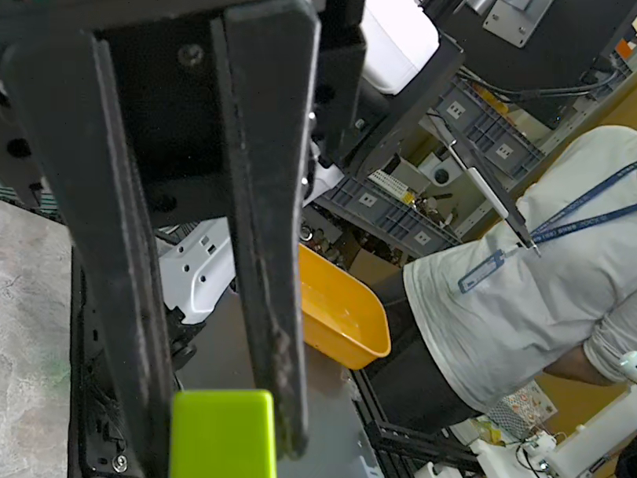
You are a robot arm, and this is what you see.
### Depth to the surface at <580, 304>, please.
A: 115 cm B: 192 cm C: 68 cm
A: 115 cm

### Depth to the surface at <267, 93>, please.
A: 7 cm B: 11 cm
B: 11 cm

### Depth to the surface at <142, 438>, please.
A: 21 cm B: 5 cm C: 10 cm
C: 10 cm

